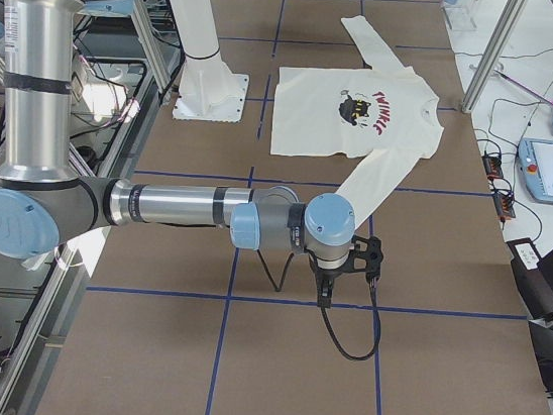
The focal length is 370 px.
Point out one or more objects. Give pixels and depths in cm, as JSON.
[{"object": "small relay circuit board", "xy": [492, 165], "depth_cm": 137.3}, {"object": "black power adapter box", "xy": [537, 289], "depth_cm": 107.6}, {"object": "clear acrylic rack", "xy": [459, 5], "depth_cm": 195.6}]
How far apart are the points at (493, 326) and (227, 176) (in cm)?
90.1
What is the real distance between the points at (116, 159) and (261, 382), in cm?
181.5
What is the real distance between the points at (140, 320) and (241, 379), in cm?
31.1
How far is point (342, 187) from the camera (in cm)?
123.1
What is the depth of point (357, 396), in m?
0.886
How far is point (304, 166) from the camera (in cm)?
128.6
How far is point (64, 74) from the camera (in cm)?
57.6
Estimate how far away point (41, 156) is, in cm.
57.7
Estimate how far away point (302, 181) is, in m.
1.251
